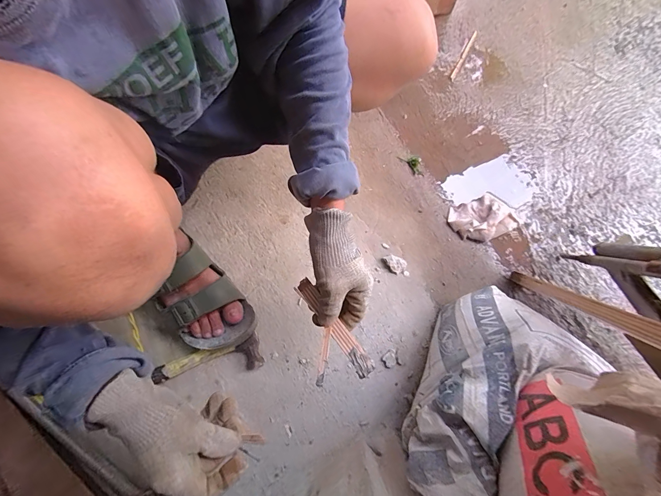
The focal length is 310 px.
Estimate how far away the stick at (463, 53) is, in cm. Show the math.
Endpoints: (476, 30), (450, 80)
Actual size: about 14.4 cm
Size in the image = sqrt((476 - 450)^2 + (80 - 30)^2) = 56 px
Distance from the camera = focal length * actual size / size in the image = 310 * 14.4 / 56 = 79.7 cm
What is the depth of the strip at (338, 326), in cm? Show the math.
Endpoints: (301, 280), (323, 380)
Actual size: about 13.1 cm
Size in the image = sqrt((323 - 301)^2 + (380 - 280)^2) = 102 px
Distance from the camera = focal length * actual size / size in the image = 310 * 13.1 / 102 = 39.8 cm
